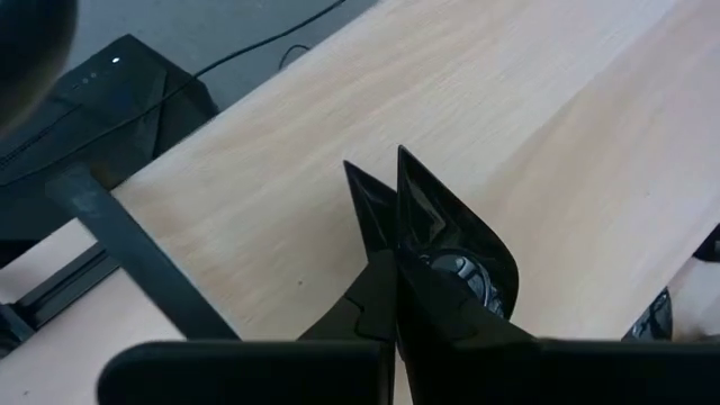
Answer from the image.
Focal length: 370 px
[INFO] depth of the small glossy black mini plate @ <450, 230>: 0.13 m.
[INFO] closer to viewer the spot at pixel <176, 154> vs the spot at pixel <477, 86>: The spot at pixel <176, 154>.
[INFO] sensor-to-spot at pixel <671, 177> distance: 0.19 m.
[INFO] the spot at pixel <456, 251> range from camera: 0.13 m.
